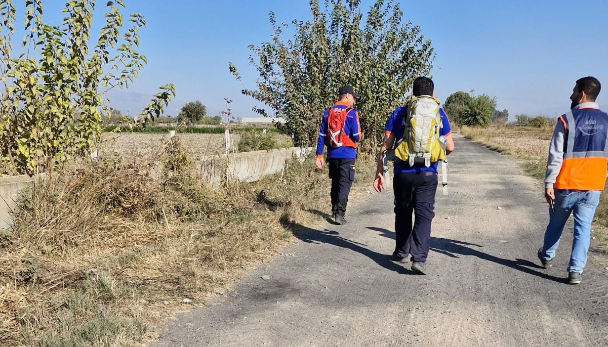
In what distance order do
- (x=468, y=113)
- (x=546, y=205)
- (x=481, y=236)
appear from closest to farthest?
1. (x=481, y=236)
2. (x=546, y=205)
3. (x=468, y=113)

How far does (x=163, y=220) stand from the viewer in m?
5.88

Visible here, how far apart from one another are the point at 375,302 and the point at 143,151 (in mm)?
3820

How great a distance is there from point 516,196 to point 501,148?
16535mm

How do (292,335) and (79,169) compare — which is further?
(79,169)

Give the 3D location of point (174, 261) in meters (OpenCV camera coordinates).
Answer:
(-1.28, 0.87, 4.74)

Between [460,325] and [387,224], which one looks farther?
[387,224]

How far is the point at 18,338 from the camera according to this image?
10.3 feet

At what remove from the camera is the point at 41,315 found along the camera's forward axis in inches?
131

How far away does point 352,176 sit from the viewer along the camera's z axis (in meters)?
6.93

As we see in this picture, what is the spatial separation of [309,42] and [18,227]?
33.3ft

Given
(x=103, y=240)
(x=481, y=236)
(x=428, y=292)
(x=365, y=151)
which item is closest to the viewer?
(x=428, y=292)

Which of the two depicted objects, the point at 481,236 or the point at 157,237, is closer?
the point at 157,237

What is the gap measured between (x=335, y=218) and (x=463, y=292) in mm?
3006

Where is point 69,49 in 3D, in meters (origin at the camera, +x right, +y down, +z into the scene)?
(-2.83, -1.50, 5.76)

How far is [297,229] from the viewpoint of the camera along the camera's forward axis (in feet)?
21.5

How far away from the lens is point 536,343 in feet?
10.9

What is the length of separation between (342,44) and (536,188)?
6712mm

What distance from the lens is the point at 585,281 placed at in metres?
4.58

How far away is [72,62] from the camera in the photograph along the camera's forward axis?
5.54m

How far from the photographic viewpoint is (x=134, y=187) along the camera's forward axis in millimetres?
5787

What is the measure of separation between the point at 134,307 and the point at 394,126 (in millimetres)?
2951

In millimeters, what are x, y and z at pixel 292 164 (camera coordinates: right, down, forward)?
(-244, -198, 10273)
